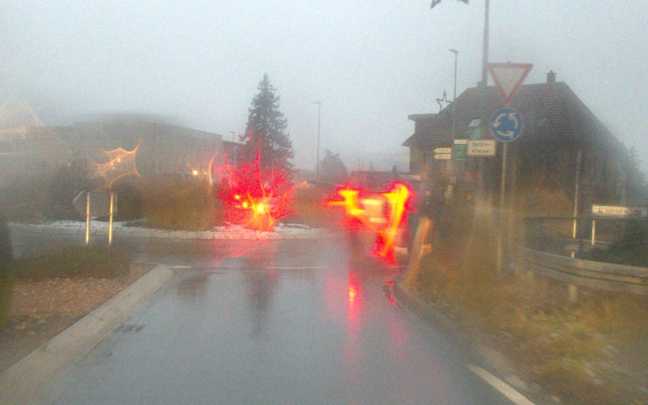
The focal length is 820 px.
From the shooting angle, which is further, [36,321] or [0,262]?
[36,321]

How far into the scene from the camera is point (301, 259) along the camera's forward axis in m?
30.4

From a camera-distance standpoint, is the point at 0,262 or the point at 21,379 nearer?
the point at 21,379

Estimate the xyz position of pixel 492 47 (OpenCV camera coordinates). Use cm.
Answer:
(305, -267, 1490)

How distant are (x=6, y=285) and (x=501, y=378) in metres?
4.35

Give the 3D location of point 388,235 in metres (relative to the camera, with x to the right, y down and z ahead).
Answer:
(1.65, 0.81, 20.97)

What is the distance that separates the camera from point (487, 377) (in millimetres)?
7410

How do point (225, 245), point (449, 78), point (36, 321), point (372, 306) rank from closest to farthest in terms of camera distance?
point (36, 321), point (449, 78), point (372, 306), point (225, 245)

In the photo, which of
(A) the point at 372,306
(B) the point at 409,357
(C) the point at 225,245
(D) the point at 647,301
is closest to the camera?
(B) the point at 409,357

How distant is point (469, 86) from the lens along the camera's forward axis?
15007 millimetres

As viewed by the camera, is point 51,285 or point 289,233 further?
point 289,233

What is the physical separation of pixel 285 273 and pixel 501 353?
22884 mm

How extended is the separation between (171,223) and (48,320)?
1608 centimetres

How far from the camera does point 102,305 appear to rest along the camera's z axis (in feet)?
32.0

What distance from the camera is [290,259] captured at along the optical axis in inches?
1206

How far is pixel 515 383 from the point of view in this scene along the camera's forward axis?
688cm

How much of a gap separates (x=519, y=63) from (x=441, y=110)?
1594mm

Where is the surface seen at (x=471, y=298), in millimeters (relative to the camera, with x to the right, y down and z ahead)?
(1828, 1135, 10219)

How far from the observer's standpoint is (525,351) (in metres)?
8.17

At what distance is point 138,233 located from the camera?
75.3 feet

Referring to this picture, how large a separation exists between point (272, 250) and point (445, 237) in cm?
948

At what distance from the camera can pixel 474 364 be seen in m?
7.66

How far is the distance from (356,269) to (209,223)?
5744mm
